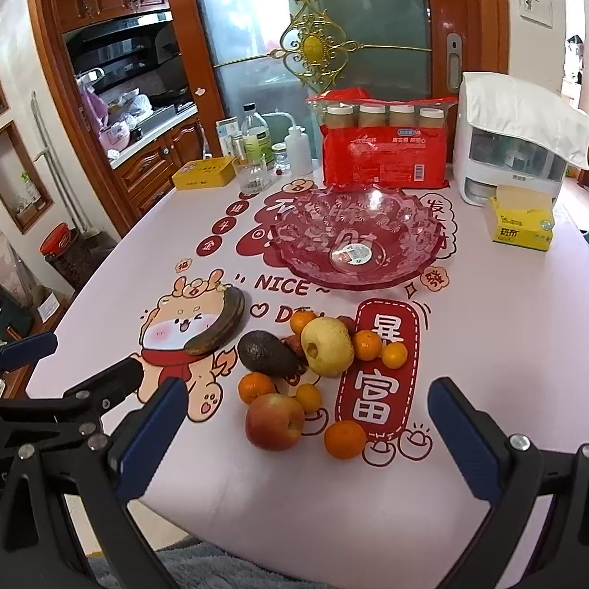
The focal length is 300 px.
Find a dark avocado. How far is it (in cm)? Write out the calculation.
Location: (262, 353)
Opposite edges: (237, 345), (299, 363)
Apparent size = sqrt((299 - 237)^2 + (363 - 345)^2) = 65 px
Actual size: about 8.1 cm
Depth = focal length * actual size / apparent size = 300 * 8.1 / 65 = 37.4 cm
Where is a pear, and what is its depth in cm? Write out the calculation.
Location: (327, 344)
Opposite edges: (317, 317), (338, 376)
Apparent size = sqrt((338 - 317)^2 + (376 - 317)^2) = 63 px
Actual size: about 7.5 cm
Depth = focal length * actual size / apparent size = 300 * 7.5 / 63 = 35.7 cm
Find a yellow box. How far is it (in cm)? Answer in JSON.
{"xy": [519, 218], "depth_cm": 44.4}
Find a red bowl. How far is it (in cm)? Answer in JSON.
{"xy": [345, 237], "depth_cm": 53.6}
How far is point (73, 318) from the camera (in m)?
0.51
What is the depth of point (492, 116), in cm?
38.2
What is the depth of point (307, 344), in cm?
35.3
